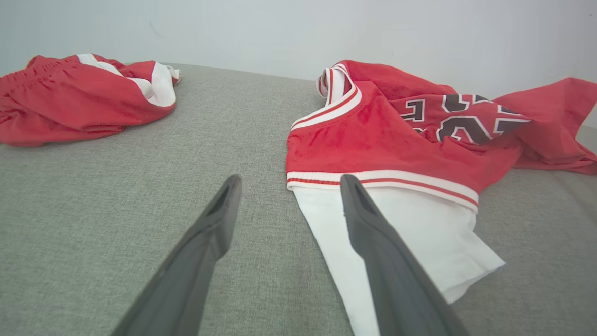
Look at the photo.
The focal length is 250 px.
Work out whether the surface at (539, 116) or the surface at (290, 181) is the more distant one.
surface at (539, 116)
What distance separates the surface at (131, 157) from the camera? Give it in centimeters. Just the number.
21.4
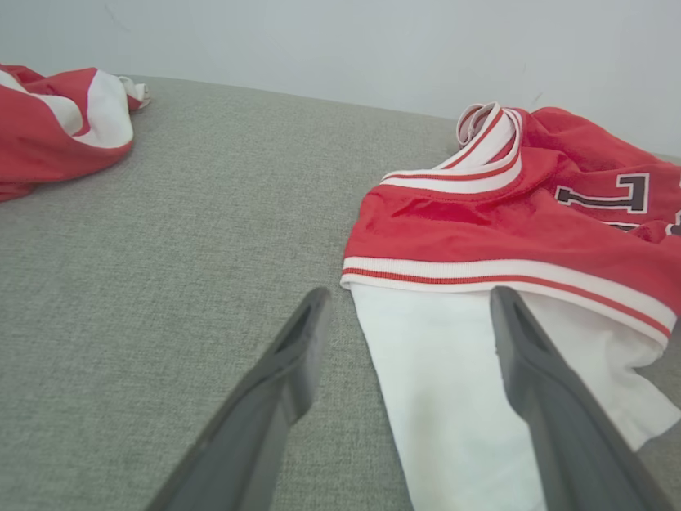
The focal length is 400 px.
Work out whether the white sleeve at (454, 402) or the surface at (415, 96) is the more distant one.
surface at (415, 96)
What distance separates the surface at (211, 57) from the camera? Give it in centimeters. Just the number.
58.6
